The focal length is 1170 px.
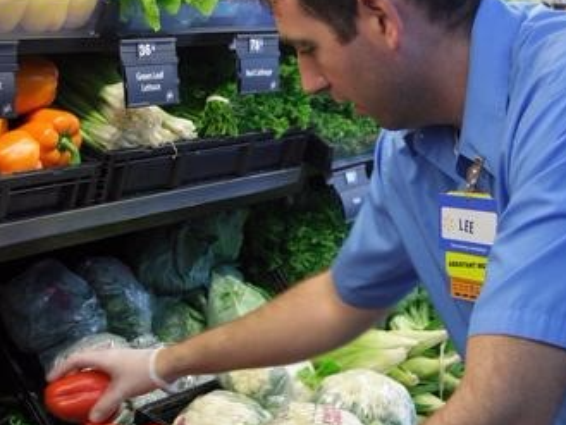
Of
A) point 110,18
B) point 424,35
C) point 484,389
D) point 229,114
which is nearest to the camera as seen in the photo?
point 484,389

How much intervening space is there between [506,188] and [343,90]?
10.8 inches

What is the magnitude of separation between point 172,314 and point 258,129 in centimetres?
67

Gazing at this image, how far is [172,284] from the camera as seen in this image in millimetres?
3560

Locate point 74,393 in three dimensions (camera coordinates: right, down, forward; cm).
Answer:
(-45, 39, 247)

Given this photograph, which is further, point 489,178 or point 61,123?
point 61,123

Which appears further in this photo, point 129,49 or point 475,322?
point 129,49

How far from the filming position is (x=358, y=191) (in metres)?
3.58

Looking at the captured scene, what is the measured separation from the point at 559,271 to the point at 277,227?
2520mm

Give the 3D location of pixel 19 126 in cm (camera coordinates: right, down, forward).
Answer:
(-60, -20, 268)

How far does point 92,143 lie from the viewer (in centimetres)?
283

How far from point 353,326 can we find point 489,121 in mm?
681

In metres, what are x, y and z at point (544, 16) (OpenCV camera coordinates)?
(0.37, -0.27, 1.69)

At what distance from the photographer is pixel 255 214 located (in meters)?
3.91

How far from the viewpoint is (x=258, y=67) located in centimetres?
303

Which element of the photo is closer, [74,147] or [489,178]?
[489,178]

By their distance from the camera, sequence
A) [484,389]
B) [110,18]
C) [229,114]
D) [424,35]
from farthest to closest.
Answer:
[229,114]
[110,18]
[424,35]
[484,389]

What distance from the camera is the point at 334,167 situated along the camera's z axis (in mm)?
3499

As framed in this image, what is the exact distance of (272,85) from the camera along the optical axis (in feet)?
10.1

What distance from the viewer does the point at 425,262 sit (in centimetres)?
195

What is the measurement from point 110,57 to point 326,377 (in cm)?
115

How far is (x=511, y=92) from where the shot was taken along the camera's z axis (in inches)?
63.1

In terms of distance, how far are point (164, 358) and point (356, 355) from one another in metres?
1.43
